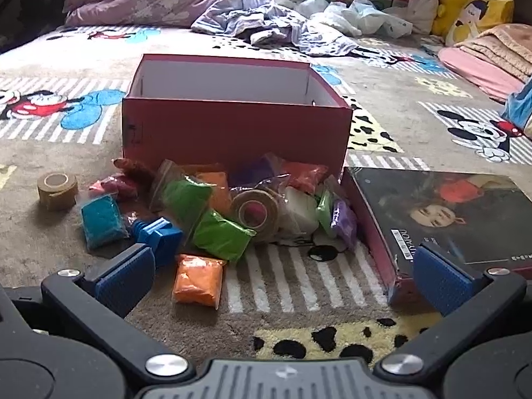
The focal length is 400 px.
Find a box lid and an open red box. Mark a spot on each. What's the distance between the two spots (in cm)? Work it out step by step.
Box lid: pixel (460, 217), depth ≈ 45.6 cm
Open red box: pixel (235, 126), depth ≈ 46.4 cm
Gap in the image plane ≈ 29.5 cm
Depth gap = 46.4 − 45.6 = 0.8 cm
Straight-line distance = √(gap in the image plane² + depth gap²) = √(29.5² + 0.8²) = 29.5 cm
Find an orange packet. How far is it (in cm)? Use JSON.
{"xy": [197, 279], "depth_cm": 33.2}
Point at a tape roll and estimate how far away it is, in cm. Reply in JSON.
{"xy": [58, 190], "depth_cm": 38.6}
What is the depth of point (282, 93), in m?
0.681
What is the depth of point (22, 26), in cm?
152.0
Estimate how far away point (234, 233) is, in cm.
37.8
